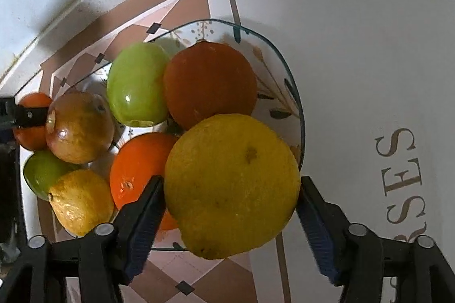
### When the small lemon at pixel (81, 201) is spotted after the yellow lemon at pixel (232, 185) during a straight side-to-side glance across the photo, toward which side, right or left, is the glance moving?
left

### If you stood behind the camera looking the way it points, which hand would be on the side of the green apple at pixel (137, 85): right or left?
left

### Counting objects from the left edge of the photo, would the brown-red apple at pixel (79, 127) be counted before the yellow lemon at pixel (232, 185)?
yes

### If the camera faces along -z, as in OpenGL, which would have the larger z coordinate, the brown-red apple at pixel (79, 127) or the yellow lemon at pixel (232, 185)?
the yellow lemon

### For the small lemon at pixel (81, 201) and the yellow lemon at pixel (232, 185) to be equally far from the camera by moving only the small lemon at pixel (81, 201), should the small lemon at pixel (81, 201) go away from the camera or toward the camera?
toward the camera

